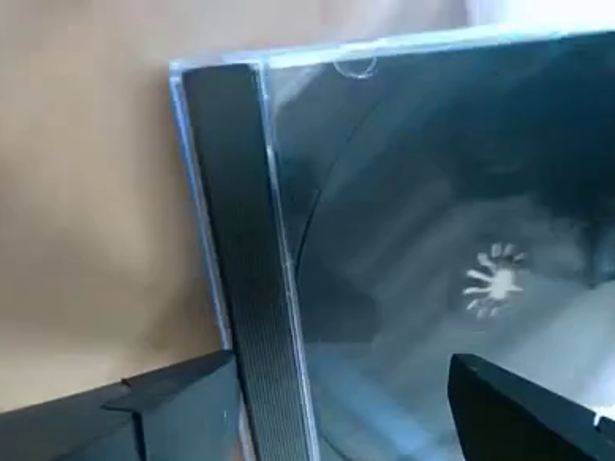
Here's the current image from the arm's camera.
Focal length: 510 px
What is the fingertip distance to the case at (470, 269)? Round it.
6 centimetres
